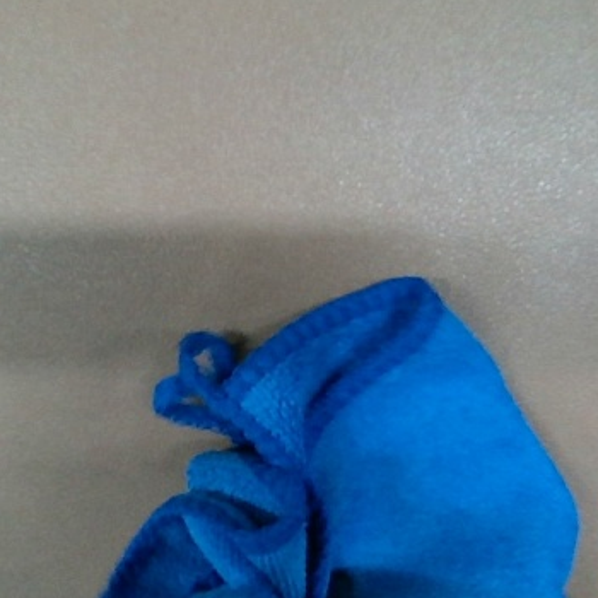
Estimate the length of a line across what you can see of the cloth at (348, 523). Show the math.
Physical size ≈ 9.9 cm
Endpoints: (126, 553), (570, 494)
Size in the image = √((570 − 126)² + (553 − 494)²) = 448 px
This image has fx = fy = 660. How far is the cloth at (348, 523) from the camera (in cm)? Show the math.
Depth = focal length × physical size / size in the image = 660 × 9.9 / 448 = 14.6 cm
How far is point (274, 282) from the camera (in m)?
0.146
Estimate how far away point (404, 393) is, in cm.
14.2
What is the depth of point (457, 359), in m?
0.143
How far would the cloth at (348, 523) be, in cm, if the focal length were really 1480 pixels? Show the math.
Depth = focal length × physical size / size in the image = 1480 × 9.9 / 448 = 32.7 cm
